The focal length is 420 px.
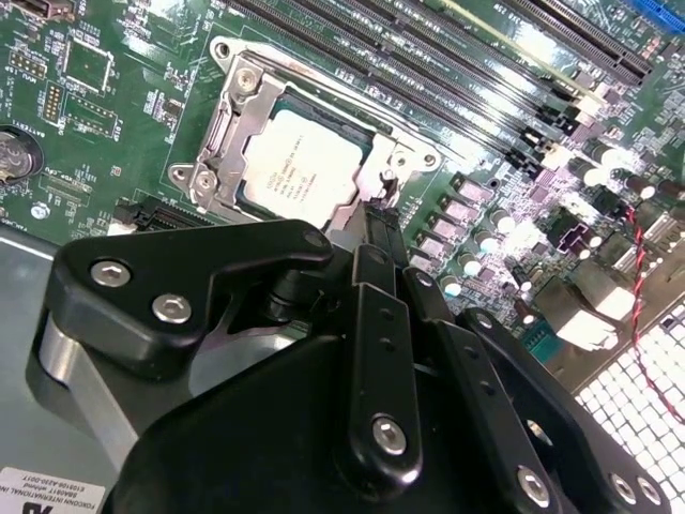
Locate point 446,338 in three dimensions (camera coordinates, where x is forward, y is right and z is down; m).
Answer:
(0.095, 0.024, 0.019)

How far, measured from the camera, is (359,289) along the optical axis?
0.097 metres

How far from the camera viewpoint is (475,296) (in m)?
0.220

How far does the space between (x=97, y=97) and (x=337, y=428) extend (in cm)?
16.9

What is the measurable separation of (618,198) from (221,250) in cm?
17.2

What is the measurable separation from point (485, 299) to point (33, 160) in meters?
0.220

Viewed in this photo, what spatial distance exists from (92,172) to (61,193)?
2.0cm

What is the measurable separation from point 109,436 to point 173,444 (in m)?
0.019

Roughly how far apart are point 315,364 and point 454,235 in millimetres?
137

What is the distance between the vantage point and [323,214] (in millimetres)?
187

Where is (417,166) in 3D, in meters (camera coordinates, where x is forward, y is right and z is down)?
(0.182, 0.033, -0.038)

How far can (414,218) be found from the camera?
198 mm

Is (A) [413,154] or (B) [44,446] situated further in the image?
(A) [413,154]

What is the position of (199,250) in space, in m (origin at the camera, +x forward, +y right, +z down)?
(0.088, -0.030, -0.001)

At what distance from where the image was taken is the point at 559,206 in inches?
7.67

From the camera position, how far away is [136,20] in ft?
0.512

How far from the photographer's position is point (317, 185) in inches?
7.08

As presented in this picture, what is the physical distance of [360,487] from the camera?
60 millimetres

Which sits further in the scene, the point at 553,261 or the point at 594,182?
the point at 553,261

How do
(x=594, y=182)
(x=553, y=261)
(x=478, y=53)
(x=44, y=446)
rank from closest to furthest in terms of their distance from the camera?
(x=44, y=446) → (x=478, y=53) → (x=594, y=182) → (x=553, y=261)

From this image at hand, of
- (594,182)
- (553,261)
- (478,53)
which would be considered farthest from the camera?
(553,261)

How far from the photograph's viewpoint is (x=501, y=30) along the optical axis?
157mm

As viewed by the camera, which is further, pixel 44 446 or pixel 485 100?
pixel 485 100
